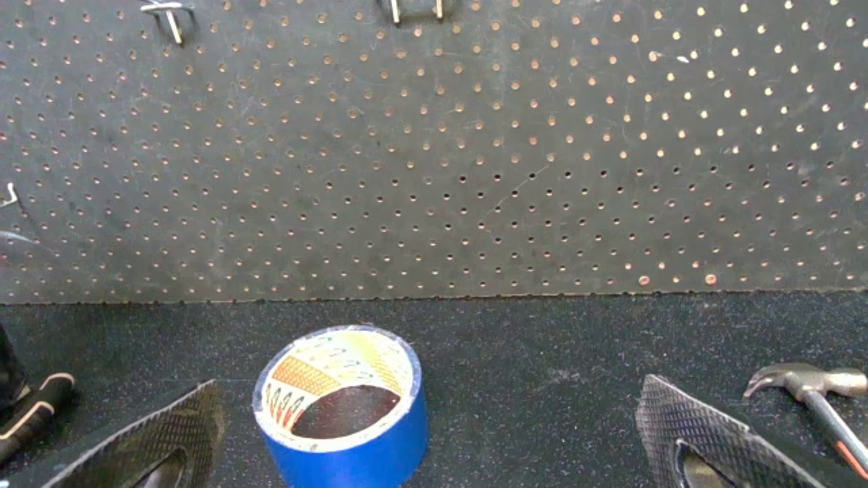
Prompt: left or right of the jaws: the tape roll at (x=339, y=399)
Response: left

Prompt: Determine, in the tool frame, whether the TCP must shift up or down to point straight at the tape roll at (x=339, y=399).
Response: down

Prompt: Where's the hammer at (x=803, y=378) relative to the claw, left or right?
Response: right

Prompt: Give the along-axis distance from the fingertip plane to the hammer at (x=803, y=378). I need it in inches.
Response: ~4.9 in

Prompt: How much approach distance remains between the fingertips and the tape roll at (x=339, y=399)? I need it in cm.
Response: ~13.6 cm

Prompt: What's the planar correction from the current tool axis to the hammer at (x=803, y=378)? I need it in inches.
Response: 8.6 in right / 4.7 in down

